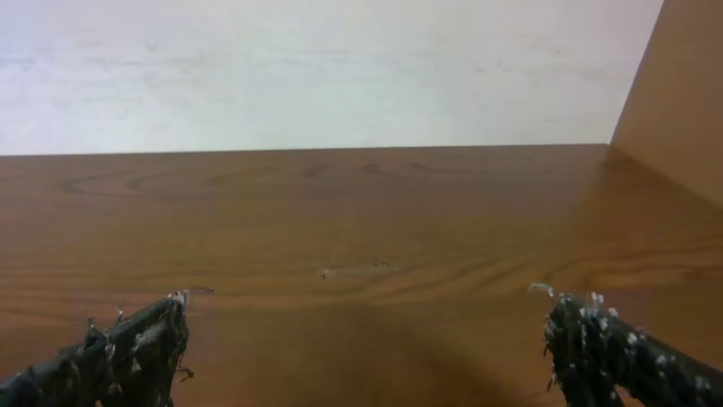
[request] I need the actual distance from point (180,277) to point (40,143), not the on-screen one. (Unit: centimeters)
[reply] 43.0 cm
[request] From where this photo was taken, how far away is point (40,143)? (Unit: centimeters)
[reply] 57.3 cm
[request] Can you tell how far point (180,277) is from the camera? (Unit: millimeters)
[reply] 354 mm
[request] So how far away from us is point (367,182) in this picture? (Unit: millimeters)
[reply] 529 mm
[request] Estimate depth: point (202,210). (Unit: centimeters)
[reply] 45.6 cm
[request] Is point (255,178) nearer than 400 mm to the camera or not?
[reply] no
